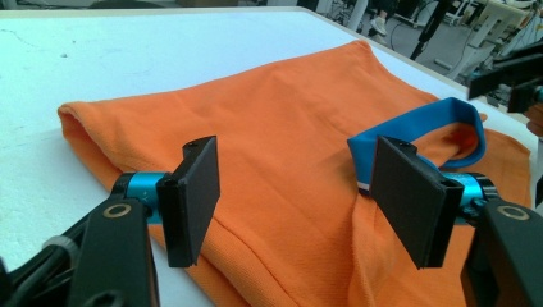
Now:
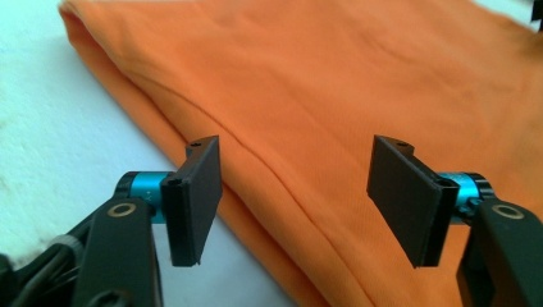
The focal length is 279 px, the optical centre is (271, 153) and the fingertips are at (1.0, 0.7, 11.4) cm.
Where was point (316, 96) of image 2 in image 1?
[285, 176]
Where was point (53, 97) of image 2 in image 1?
[48, 190]
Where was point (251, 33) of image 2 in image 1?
[227, 121]
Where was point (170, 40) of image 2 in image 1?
[156, 132]
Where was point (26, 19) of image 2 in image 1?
[22, 117]
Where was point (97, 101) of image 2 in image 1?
[90, 191]
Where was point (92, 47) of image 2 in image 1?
[87, 143]
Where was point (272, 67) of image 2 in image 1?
[246, 151]
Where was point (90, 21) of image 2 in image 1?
[88, 123]
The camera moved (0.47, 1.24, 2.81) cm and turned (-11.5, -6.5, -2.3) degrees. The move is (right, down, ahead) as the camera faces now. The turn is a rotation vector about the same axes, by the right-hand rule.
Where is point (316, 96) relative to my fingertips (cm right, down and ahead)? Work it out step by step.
In image 1: (285, 176)
Lens distortion: small
With the camera's turn undone = (285, 176) rotated by (11.5, 6.5, 2.3) degrees = (317, 121)
Disparity in y = 121 - 96 = 25 px
Pixels from centre = 121 - 153 = -32 px
Depth = (focal length * move down - pixels from centre * move ahead) / disparity = (279 * 1.24 - (-32) * 2.81) / 25 = (345.96 - (-89.92)) / 25 = 435.88 / 25 = 17.4 cm
Right of the camera = (x - centre x) * depth / focal length = (316 - 271) * 17.4 / 279 = 2.8 cm
Down from the camera = (y - centre y) * depth / focal length = (96 - 153) * 17.4 / 279 = -3.6 cm
Offset = (right, down, depth) - fingertips = (2.8, -3.6, 17.4) - (1.0, 0.7, 11.4) = (1.8, -4.3, 6.0) cm
Between the fingers? no
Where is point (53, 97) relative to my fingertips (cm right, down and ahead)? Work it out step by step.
In image 1: (48, 190)
Lens distortion: small
With the camera's turn undone = (48, 190) rotated by (11.5, 6.5, 2.3) degrees = (96, 125)
Disparity in x = 96 - 53 = 43 px
Pixels from centre = 96 - 271 = -175 px
Depth = (focal length * move right - pixels from centre * move ahead) / disparity = (279 * 0.47 - (-175) * 2.81) / 43 = (131.13 - (-491.75)) / 43 = 622.88 / 43 = 14.5 cm
Right of the camera ≈ -11.5 cm
Down from the camera ≈ -2.9 cm
Offset = (right, down, depth) - fingertips = (-11.5, -2.9, 14.5) - (1.0, 0.7, 11.4) = (-12.5, -3.6, 3.1) cm
Between the fingers? no
